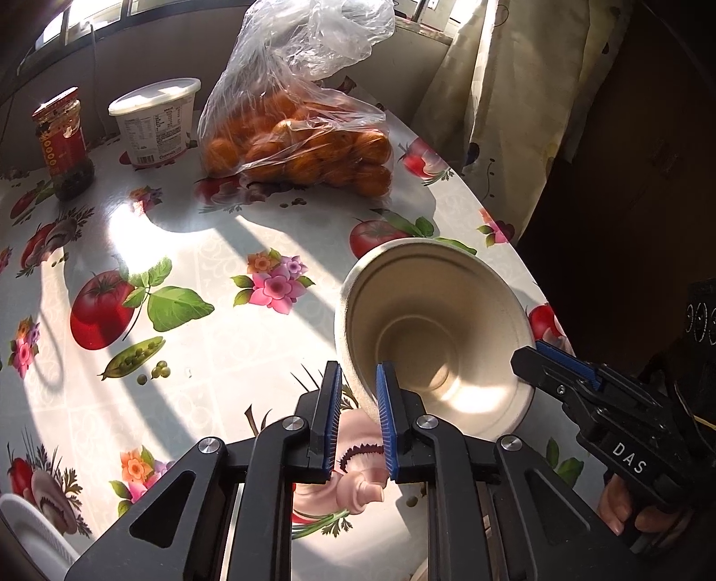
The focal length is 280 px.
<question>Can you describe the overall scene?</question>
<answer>A table with a cloth printed with vegetables and flowers stands in bright sunlight near a window and a curtain. On it are a beige bowl, a clear plastic bag of orange fruit, a white tub and a jar. Black gripper jaws with blue pads reach in from the bottom, and another similar gripper is at the right.</answer>
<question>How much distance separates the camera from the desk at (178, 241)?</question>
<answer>18.9 centimeters</answer>
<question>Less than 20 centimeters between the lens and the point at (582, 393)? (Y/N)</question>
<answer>Y</answer>
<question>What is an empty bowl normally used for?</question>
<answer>Holding or serving food</answer>
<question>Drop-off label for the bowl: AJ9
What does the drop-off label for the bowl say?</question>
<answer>The drop-off label for the bowl says AJ9.</answer>
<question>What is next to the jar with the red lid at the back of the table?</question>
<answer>A white lidded tub</answer>
